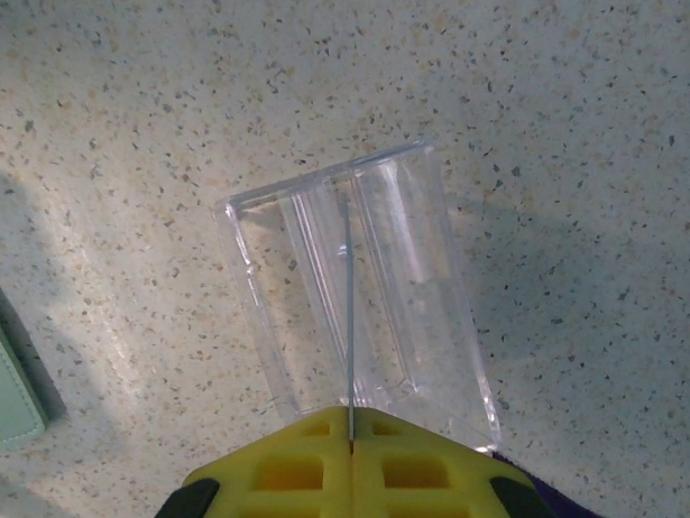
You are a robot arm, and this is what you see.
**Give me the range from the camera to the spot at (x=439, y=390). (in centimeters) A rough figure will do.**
21

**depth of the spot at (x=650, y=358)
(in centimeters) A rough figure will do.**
21

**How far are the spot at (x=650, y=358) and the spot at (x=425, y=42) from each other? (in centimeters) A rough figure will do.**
18

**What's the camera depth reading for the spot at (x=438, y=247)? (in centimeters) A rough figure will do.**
20

